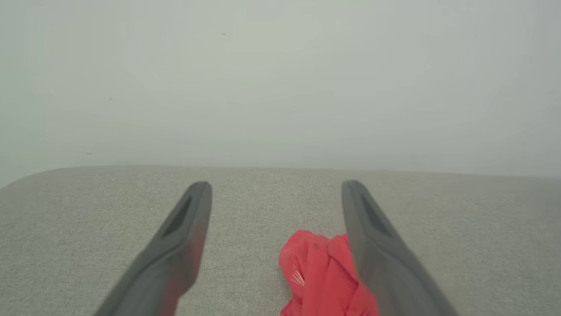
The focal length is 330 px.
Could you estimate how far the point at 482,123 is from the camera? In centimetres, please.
61.6 cm.

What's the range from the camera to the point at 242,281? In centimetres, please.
28.1 cm.

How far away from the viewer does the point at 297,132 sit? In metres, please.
0.624 m.

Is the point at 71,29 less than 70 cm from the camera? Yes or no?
Yes.

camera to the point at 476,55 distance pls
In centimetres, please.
56.1 cm.

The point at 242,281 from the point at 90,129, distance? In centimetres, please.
49.9 cm.

